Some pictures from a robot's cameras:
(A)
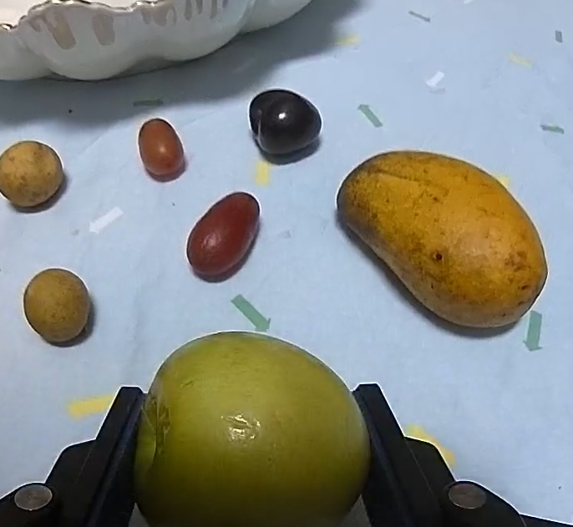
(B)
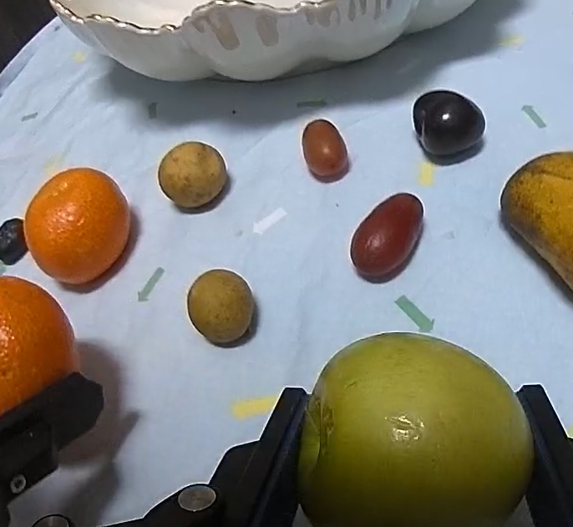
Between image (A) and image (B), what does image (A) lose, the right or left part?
left
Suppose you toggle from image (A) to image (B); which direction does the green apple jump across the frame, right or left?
right
